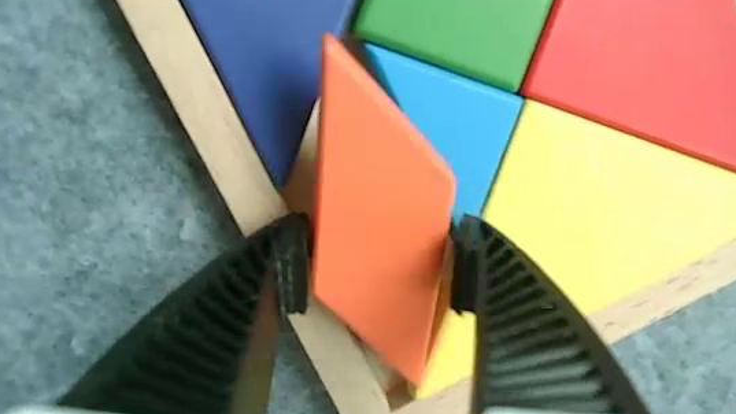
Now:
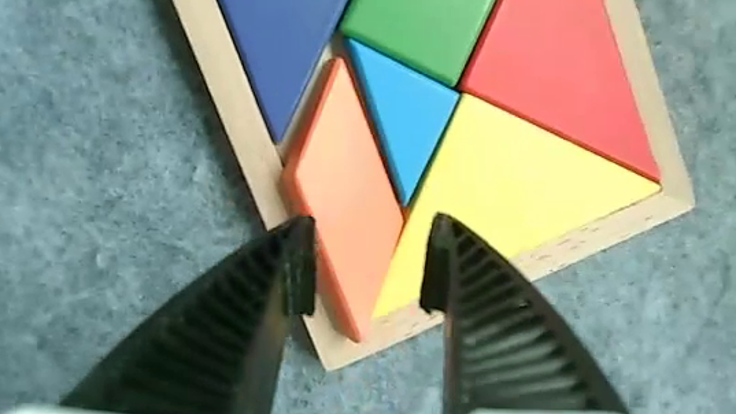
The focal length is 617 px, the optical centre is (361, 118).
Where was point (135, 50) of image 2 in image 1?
[90, 78]
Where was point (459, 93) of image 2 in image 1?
[522, 100]
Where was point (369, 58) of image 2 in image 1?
[395, 65]
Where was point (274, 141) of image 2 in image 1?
[275, 182]
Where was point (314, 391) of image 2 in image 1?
out of view
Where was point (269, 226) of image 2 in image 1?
hidden
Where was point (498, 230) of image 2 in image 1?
[583, 274]
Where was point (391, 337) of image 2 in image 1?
out of view
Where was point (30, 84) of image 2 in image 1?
out of view
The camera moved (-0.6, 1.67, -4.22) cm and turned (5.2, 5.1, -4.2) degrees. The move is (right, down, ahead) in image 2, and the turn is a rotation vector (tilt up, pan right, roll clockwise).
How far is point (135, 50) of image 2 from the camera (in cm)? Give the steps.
In image 1: (90, 78)
Lens distortion: small
With the camera's turn undone = (90, 78) rotated by (-5.2, -5.1, 4.2) degrees = (24, 111)
Parallax in x = 24 - 135 = -111 px
Pixels from centre = 24 - 361 = -337 px
Depth = (focal length * move right - pixels from centre * move ahead) / parallax = (617 * (-0.6) - (-337) * (-4.22)) / (-111) = (-370.2 - 1422.14) / (-111) = -1792.34 / (-111) = 16.1 cm
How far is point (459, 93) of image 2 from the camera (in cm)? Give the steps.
In image 1: (522, 100)
Lens distortion: small
With the camera's turn undone = (522, 100) rotated by (-5.2, -5.1, 4.2) degrees = (464, 166)
Parallax in y = 166 - 93 = 73 px
Pixels from centre = 166 - 118 = 48 px
Depth = (focal length * move down - pixels from centre * move ahead) / parallax = (617 * 1.67 - 48 * (-4.22)) / 73 = (1030.39 - (-202.56)) / 73 = 1232.95 / 73 = 16.9 cm
